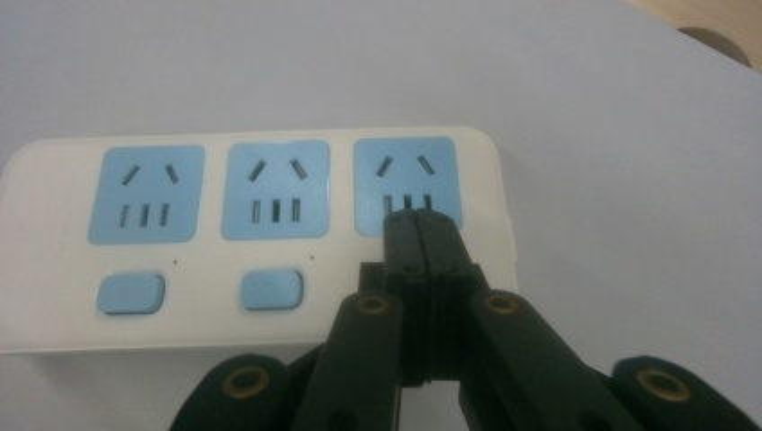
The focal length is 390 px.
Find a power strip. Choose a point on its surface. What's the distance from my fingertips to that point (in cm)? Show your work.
Where the fingertips would meet: at (411, 238), depth ~ 11.2 cm
Power strip: at (250, 234), depth ~ 12.3 cm
Forward = object depth - fingertip depth = 12.3 - 11.2 = 1.1 cm
Right of the fingertips ~ -5.0 cm
Down from the fingertips ~ -0.1 cm
Total distance = sqrt(forward**2 + right**2 + down**2) = sqrt(1.1**2 + (-5.0)**2 + (-0.1)**2) = 5.1 cm
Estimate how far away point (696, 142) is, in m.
0.169
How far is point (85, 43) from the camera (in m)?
0.183
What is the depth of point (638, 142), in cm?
16.8
